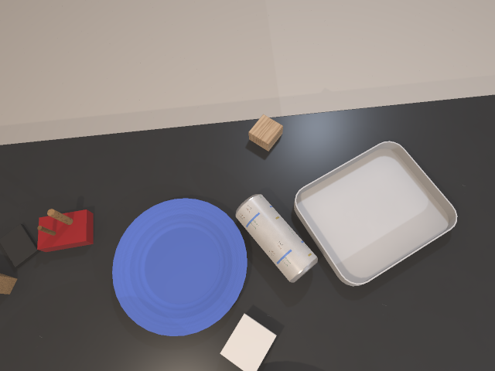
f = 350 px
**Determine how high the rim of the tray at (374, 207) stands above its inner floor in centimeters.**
2.3 cm

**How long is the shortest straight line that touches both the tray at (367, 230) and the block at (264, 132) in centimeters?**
9.2 cm

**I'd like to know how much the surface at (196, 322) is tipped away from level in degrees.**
25°

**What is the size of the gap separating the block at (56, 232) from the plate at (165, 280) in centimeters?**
5.0 cm

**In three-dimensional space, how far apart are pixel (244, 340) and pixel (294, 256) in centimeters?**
13.0 cm

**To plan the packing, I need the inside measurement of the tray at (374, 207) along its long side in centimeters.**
20.0 cm

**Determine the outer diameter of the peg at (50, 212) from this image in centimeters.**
1.1 cm

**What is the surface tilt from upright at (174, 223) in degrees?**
68°

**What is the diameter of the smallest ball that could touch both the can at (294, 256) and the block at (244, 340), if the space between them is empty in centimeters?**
7.0 cm

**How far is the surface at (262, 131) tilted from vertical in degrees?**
90°

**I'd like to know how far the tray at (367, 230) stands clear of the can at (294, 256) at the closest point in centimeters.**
1.6 cm

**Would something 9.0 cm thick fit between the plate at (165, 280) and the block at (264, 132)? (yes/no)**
Yes

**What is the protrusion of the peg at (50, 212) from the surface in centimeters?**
5.1 cm

